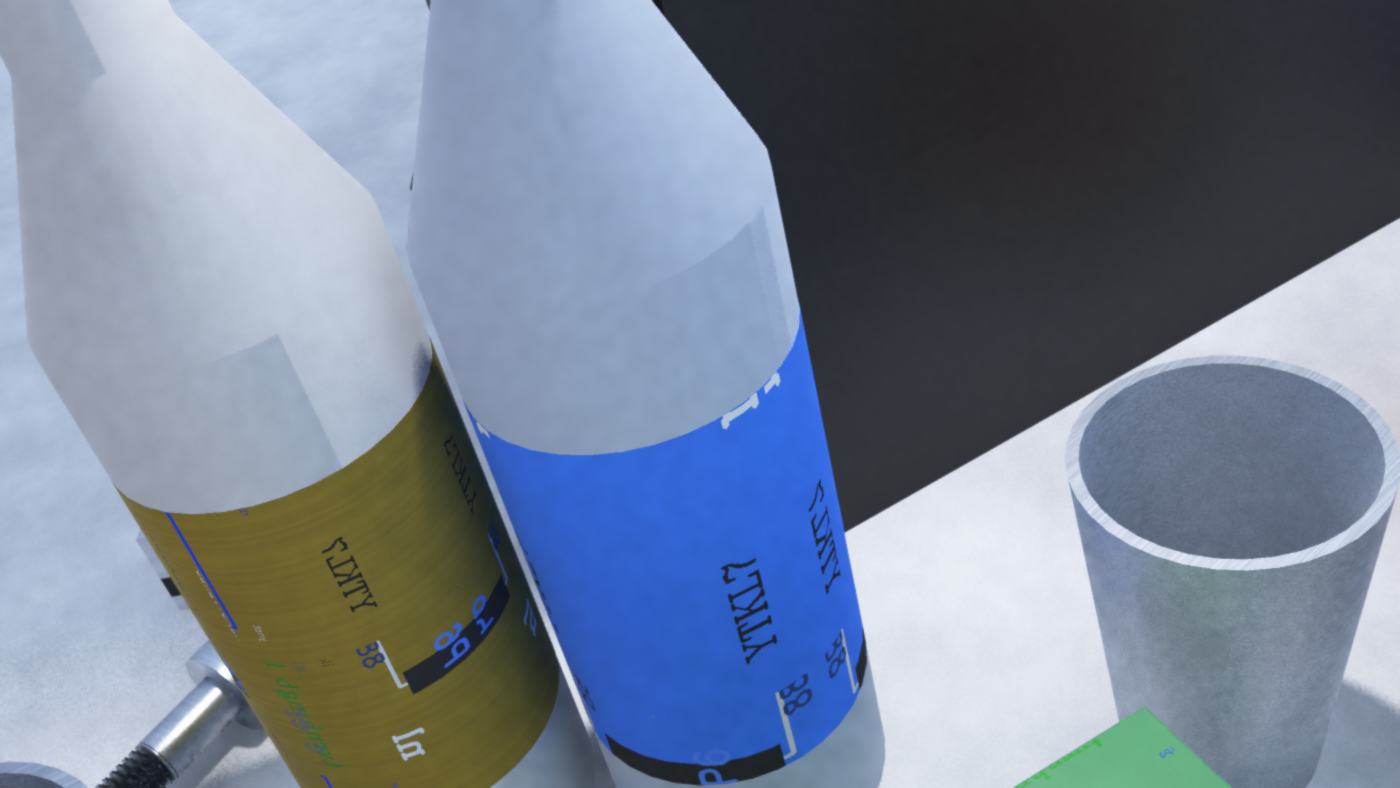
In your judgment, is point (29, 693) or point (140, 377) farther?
point (29, 693)

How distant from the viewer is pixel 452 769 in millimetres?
362

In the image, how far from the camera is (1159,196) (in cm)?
46.9

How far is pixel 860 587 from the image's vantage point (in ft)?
1.488

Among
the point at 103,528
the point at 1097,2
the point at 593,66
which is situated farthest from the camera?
the point at 103,528

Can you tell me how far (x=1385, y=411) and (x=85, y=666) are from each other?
436 mm

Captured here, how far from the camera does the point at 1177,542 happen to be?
1.237 ft

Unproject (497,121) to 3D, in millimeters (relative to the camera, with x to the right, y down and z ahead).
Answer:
(-36, -49, 261)

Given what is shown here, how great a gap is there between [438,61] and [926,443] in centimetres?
25.0

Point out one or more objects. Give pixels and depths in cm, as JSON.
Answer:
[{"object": "cup", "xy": [1232, 497], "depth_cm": 36.7}]

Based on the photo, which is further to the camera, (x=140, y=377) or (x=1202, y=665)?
(x=1202, y=665)

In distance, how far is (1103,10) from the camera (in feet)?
1.374

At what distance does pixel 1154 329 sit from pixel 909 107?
0.493 ft

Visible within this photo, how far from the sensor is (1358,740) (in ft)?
1.240

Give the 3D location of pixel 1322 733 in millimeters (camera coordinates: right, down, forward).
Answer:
(151, 82, 356)

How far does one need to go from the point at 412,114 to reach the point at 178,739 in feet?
1.389

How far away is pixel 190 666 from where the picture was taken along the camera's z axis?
1.483 feet

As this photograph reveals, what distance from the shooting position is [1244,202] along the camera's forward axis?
0.491 metres
